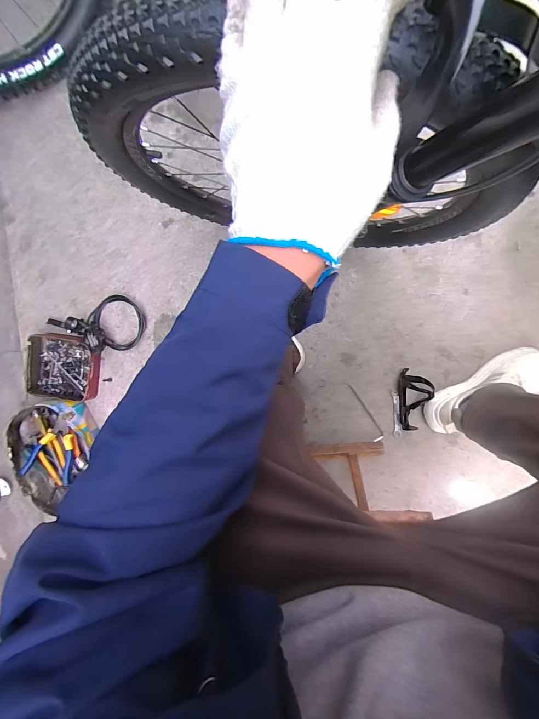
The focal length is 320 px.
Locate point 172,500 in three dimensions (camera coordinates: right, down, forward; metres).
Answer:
(-0.058, 0.085, 0.191)

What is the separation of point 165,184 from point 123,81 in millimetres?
287

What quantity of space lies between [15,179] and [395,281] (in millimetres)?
901

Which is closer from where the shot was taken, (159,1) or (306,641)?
(159,1)

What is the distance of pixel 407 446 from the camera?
2.554ft

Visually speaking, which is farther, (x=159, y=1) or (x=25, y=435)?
(x=25, y=435)

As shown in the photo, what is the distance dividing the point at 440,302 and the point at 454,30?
0.645 meters

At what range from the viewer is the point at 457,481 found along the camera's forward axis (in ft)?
2.588

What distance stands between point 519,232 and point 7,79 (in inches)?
44.05

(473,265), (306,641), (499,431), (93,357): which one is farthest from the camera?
(93,357)

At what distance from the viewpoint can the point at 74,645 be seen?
6.71 inches

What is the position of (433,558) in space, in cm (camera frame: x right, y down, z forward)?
(19.1, 23.2, 37.1)

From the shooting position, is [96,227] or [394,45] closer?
[394,45]

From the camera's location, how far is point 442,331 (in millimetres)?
740

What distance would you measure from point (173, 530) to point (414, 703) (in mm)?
214

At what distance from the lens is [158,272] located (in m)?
0.798

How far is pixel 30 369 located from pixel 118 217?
46.0 centimetres

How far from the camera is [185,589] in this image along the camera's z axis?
0.202 m

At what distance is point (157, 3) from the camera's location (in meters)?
0.208

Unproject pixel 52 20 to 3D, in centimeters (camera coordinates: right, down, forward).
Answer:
(-43.1, -67.4, 63.3)

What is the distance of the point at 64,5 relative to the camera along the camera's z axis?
0.632 m

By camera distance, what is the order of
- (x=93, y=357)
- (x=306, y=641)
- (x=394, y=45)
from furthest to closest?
(x=93, y=357)
(x=306, y=641)
(x=394, y=45)

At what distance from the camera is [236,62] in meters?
0.181
